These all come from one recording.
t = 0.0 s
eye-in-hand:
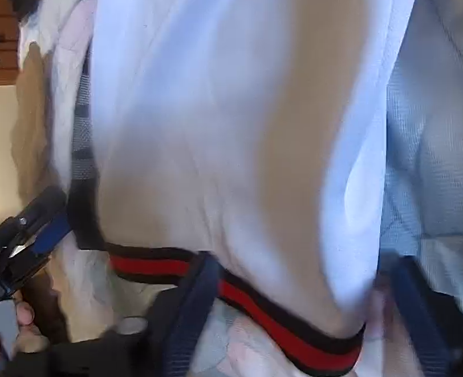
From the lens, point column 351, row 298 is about 11.4 centimetres away.
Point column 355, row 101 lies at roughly 9.5 centimetres from the camera.
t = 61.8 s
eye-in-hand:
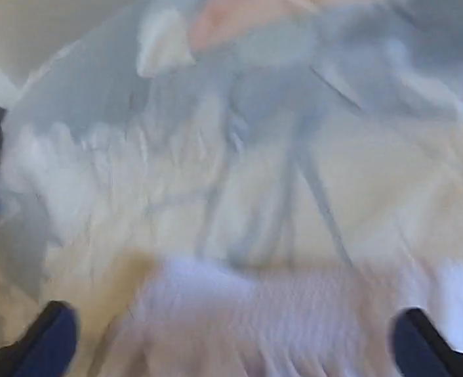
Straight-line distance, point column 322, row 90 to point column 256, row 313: 12.7 centimetres.
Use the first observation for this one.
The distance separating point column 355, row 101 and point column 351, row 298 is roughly 6.8 centimetres.
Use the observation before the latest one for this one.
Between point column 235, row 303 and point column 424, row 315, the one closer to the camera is point column 424, row 315.
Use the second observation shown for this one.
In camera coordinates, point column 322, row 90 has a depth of 22.0 centimetres.
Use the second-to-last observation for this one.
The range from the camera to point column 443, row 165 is 9.7 centimetres.
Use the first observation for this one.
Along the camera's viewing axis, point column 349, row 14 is 9.2 centimetres out.
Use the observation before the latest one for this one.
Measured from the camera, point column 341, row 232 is 11.0 centimetres away.
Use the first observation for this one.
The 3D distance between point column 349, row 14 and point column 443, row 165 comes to 5.7 centimetres.
